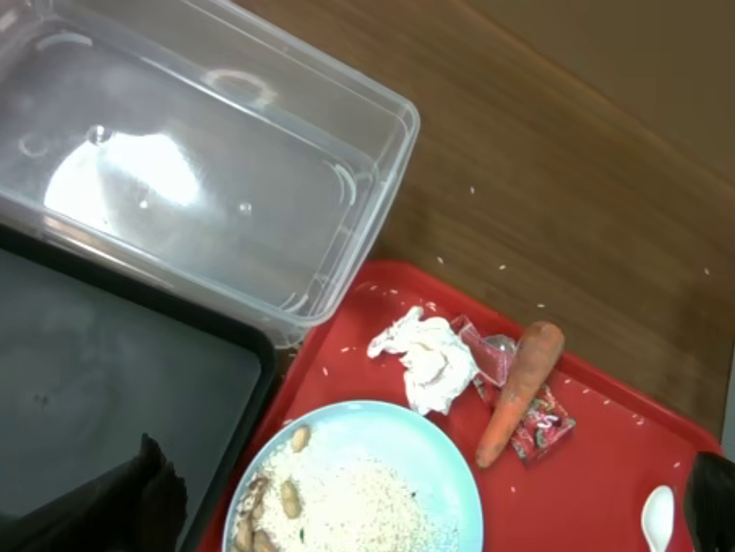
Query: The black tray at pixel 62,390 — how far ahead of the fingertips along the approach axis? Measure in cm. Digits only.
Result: 21.7
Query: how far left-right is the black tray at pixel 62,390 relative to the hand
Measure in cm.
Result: 25.2 to the left
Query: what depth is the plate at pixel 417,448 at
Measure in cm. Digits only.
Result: 41.0
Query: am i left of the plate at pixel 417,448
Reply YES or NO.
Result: NO.
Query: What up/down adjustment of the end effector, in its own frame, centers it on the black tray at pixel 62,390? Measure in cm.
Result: 14.2 down
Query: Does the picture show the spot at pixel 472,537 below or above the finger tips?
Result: Below.
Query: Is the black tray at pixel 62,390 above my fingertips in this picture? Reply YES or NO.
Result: YES.
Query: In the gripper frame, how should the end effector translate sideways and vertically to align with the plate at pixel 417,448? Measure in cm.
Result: 1.3 to the left / 21.7 down
